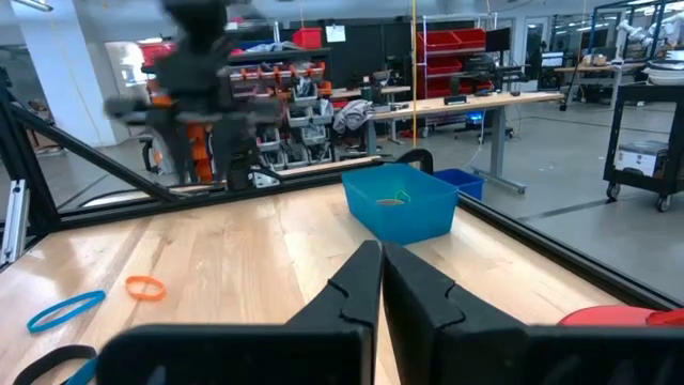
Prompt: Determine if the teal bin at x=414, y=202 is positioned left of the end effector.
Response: no

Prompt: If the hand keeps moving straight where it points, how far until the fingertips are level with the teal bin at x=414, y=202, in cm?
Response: 34.2 centimetres

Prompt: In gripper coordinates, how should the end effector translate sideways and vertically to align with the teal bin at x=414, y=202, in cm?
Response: right 8.4 centimetres, down 12.0 centimetres

